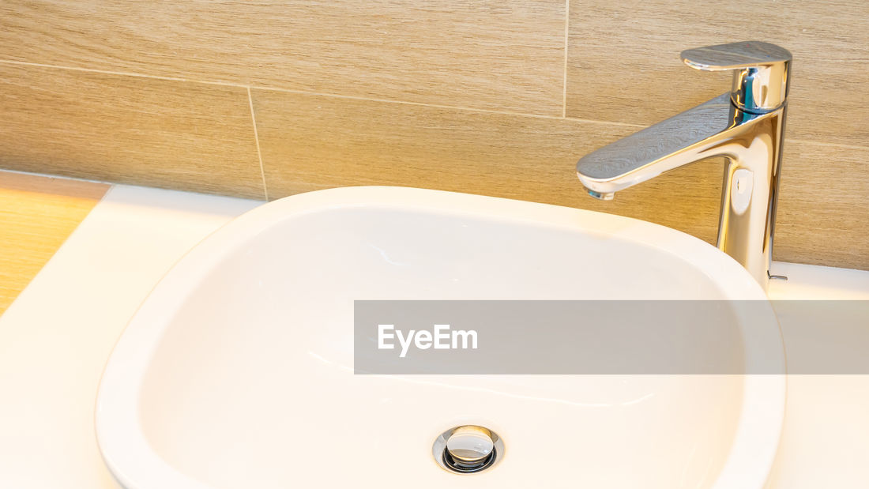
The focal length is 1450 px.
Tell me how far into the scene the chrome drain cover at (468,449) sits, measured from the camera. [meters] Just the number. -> 1.182
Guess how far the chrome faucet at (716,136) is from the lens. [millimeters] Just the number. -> 1123
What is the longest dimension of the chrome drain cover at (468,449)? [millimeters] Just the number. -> 59
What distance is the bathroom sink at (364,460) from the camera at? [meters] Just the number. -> 1.178
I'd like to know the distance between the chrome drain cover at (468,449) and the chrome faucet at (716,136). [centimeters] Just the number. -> 31.9
